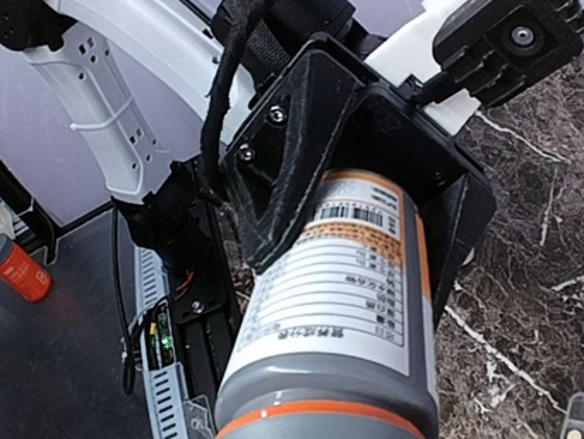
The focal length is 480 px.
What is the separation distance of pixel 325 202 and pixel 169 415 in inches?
16.12

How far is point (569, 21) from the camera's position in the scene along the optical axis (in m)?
0.13

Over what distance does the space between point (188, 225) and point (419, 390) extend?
492 millimetres

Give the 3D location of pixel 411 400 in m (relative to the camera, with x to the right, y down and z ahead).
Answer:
(0.024, 0.036, 0.090)

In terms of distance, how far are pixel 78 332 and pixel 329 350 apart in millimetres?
595

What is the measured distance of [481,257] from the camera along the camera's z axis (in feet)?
1.54

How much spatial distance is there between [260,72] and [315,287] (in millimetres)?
195

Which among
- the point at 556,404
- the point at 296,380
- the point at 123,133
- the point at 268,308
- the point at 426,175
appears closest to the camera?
the point at 296,380

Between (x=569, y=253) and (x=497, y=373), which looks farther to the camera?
(x=569, y=253)

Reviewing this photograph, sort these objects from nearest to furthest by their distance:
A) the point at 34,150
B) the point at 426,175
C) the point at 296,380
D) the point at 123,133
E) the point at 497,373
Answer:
the point at 296,380 → the point at 426,175 → the point at 497,373 → the point at 123,133 → the point at 34,150

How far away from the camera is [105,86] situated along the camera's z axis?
0.40 meters

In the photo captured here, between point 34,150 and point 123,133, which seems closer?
point 123,133

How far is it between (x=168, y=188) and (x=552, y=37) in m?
0.43

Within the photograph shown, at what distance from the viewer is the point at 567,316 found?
15.50 inches

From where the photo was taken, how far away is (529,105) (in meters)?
0.60

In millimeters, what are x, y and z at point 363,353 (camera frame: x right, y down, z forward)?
(14, 27, 93)

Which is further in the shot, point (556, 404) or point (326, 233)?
point (556, 404)

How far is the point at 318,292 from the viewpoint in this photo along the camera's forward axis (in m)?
0.11

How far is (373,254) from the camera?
121mm

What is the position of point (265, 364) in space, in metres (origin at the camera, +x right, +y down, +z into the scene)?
(-0.005, 0.029, 0.093)

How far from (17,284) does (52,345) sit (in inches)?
4.51

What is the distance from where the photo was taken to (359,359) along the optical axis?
92mm

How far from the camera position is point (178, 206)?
0.52 m
